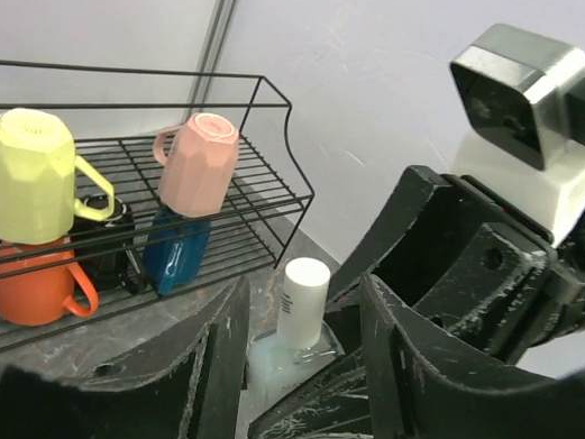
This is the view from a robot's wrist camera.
Suppose the orange mug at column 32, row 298 were placed in the white cap at column 307, row 280's spot. Would it appear smaller in the camera image than it does now?
no
Scanning the photo bottom row first and moving up, which gets encountered later, the white-capped bottle at column 292, row 353 or the white cap at column 307, row 280?
the white cap
After releasing the orange mug, which way in the camera image should the wrist move to get to the white cap at column 307, row 280, left or right?
right
To slide the white-capped bottle at column 292, row 353 horizontally in the image until it touches the orange mug, which way does the white-capped bottle at column 292, row 353 move, left or right?
left
Does reaching the orange mug with the camera take a longer move than reaching the white cap at column 307, row 280?
yes
